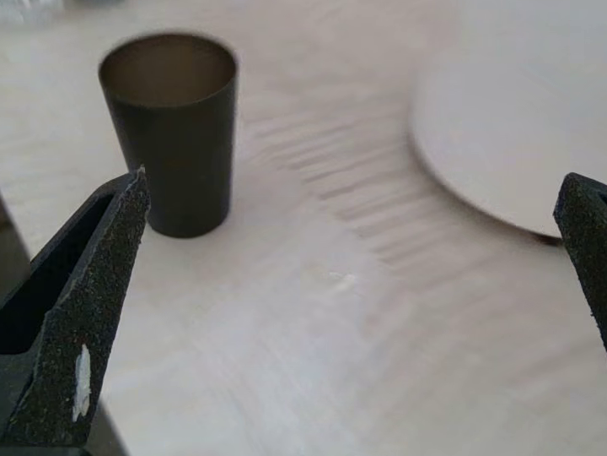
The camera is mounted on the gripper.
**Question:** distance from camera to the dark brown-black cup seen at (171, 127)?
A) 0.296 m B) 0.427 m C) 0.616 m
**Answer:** A) 0.296 m

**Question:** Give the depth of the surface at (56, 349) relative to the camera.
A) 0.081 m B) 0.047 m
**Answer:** A) 0.081 m

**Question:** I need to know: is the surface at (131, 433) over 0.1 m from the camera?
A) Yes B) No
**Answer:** A) Yes

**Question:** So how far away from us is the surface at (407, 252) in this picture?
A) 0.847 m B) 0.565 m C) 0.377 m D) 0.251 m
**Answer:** C) 0.377 m

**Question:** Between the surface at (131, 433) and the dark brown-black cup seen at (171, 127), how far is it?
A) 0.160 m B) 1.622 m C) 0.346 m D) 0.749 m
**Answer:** A) 0.160 m

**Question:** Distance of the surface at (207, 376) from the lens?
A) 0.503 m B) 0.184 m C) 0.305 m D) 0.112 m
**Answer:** C) 0.305 m

